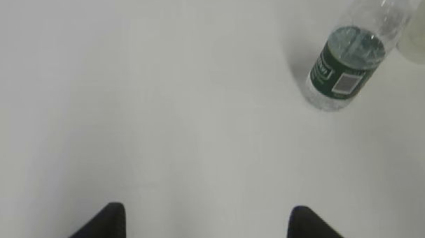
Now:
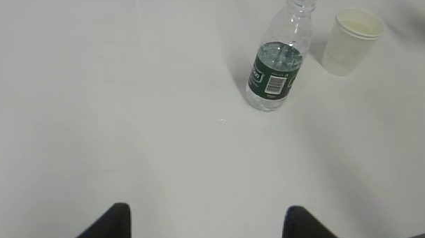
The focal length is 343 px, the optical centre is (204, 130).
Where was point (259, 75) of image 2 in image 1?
[327, 70]
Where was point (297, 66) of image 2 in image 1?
[379, 63]
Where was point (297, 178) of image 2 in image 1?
[362, 198]
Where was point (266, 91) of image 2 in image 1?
[333, 89]
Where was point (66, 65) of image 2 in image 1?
[96, 44]
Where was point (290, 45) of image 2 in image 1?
[374, 37]
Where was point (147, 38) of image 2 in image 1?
[188, 10]
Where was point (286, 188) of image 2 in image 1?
[348, 211]
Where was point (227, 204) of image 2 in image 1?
[277, 228]
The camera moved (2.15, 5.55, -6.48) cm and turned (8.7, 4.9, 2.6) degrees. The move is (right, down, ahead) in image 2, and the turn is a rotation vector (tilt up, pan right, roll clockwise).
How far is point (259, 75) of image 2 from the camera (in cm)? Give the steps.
Same point in image 1: (327, 70)
Lens distortion: small
Without the rotation = (327, 70) rotated by (-8.7, -4.9, -2.6) degrees = (292, 119)
Shift in y = 119 - 75 = 44 px
Pixels from centre = 119 - 130 = -11 px
Depth = (focal length · move down - pixels from centre · move ahead) / shift = (343 · 5.55 - (-11) · (-6.48)) / 44 = (1903.65 - 71.28) / 44 = 1832.37 / 44 = 41.6 cm
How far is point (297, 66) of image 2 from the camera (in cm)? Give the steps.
Same point in image 1: (379, 63)
Lens distortion: small
Without the rotation = (379, 63) rotated by (-8.7, -4.9, -2.6) degrees = (339, 111)
Shift in y = 111 - 66 = 45 px
Pixels from centre = 111 - 130 = -19 px
Depth = (focal length · move down - pixels from centre · move ahead) / shift = (343 · 5.55 - (-19) · (-6.48)) / 45 = (1903.65 - 123.12) / 45 = 1780.53 / 45 = 39.6 cm
